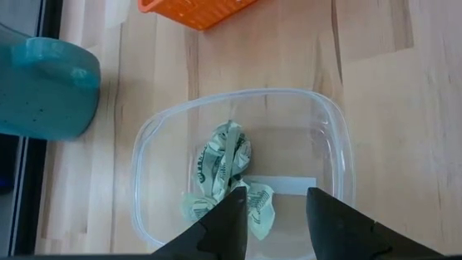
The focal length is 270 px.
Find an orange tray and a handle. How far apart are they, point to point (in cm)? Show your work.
Orange tray: at (198, 13), depth: about 21.4 cm
Handle: at (50, 55), depth: about 22.7 cm
Offset across the image: about 13.2 cm
Depth offset = 22.7 - 21.4 = 1.3 cm
Total distance = sqrt(offset across the image^2 + depth offset^2) = sqrt(13.2^2 + 1.3^2) = 13.3 cm
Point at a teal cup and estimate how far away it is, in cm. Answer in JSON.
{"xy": [43, 79], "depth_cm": 24.2}
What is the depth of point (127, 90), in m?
0.280
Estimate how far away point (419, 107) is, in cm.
15.7
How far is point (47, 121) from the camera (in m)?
0.265
